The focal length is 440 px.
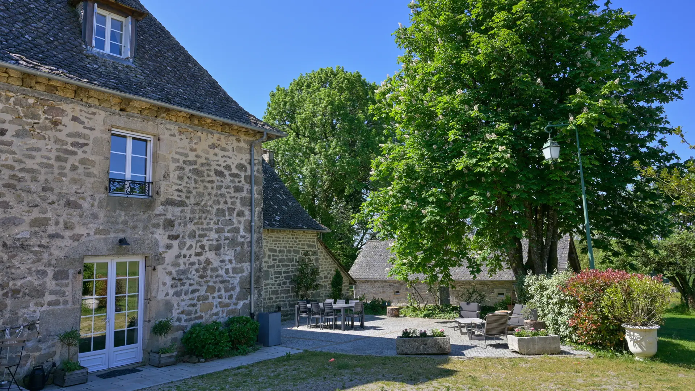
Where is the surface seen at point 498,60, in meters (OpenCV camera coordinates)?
(3.83, -3.43, 11.23)

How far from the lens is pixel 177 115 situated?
8.86 meters

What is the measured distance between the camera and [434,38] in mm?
13031

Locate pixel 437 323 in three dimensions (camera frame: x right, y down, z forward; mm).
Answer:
(3022, 4281, 14805)

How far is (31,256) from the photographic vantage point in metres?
6.81

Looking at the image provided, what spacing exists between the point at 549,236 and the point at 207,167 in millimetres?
9320

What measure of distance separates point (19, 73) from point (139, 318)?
4.53 metres

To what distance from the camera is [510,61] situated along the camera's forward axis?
446 inches

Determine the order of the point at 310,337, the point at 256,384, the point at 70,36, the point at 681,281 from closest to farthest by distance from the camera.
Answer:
1. the point at 256,384
2. the point at 70,36
3. the point at 310,337
4. the point at 681,281

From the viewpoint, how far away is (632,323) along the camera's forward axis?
8430 mm

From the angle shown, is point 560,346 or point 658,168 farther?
point 658,168

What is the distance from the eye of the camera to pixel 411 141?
12422mm

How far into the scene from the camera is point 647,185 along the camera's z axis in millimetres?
12008

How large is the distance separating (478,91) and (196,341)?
9241mm

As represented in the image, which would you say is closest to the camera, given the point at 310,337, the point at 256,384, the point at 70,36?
the point at 256,384

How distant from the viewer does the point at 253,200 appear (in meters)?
10.2

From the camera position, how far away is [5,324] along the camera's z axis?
644cm

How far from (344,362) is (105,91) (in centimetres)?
642

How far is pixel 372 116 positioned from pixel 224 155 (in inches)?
720

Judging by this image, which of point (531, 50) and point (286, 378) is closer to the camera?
point (286, 378)

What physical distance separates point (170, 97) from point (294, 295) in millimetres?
9429

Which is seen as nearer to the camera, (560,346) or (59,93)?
(59,93)

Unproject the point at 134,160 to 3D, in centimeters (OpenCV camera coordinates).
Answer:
(-402, -66, 834)
